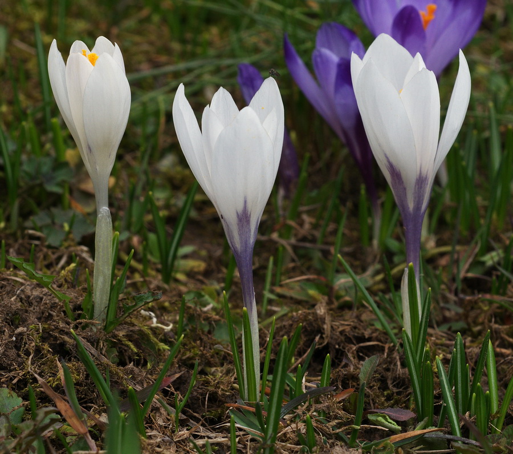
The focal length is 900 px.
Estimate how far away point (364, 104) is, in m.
0.268
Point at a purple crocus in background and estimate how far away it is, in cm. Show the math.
Pixel: (336, 92)
Endpoints: (317, 32), (375, 229)
Apparent span = sqrt((375 - 317)^2 + (229 - 32)^2) = 205 px
Real span: about 8.3 cm
Distance from the camera = focal length * real span / apparent span = 900 * 8.3 / 205 = 36.4 cm
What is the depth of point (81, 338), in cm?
28.1
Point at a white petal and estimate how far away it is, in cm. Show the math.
Pixel: (386, 126)
Endpoints: (366, 63), (410, 205)
Apparent span = sqrt((410 - 366)^2 + (205 - 63)^2) = 149 px
Real span: about 4.4 cm
Distance from the camera = focal length * real span / apparent span = 900 * 4.4 / 149 = 26.6 cm
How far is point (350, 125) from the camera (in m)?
0.360
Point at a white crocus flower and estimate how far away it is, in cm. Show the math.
Pixel: (236, 169)
Endpoints: (223, 89), (257, 381)
Apparent span = sqrt((257 - 223)^2 + (381 - 89)^2) = 294 px
Real span: about 8.5 cm
Distance from the camera = focal length * real span / apparent span = 900 * 8.5 / 294 = 26.0 cm
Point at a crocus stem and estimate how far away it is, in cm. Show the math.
Pixel: (251, 309)
Endpoints: (245, 251), (256, 395)
Apparent span = sqrt((256 - 245)^2 + (395 - 251)^2) = 144 px
Real span: about 4.4 cm
Distance from the camera = focal length * real span / apparent span = 900 * 4.4 / 144 = 27.5 cm
